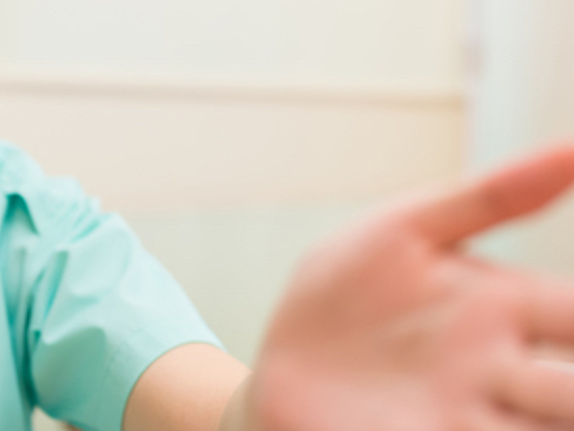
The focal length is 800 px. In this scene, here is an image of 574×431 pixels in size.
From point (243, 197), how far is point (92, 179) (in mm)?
298

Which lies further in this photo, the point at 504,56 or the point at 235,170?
the point at 504,56

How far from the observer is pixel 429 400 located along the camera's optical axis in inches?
12.6

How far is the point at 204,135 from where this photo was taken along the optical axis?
1328mm

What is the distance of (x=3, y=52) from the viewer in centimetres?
110

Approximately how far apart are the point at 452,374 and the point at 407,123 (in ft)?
4.32

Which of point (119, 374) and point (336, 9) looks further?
point (336, 9)

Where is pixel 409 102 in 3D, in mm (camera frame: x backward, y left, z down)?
(-1596, -236, -224)

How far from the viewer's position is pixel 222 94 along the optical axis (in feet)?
4.41

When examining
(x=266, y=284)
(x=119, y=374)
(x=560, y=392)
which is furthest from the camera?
(x=266, y=284)

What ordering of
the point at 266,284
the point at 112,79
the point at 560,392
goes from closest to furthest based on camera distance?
the point at 560,392 → the point at 112,79 → the point at 266,284

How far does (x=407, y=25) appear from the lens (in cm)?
157

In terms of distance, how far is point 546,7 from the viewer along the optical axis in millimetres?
1561

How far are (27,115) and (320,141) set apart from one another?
57 centimetres

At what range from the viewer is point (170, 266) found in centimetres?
128

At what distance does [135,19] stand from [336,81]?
43 cm

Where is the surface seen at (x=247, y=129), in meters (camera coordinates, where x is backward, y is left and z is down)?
(-1.39, 0.07, -0.15)

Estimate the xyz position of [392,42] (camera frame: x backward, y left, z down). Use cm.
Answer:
(-155, -20, -33)

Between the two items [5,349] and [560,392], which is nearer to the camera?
[560,392]

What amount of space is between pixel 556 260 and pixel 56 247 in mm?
1214

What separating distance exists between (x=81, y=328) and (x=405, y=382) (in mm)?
381

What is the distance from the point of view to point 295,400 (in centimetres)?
32

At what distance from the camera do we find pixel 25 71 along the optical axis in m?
1.11
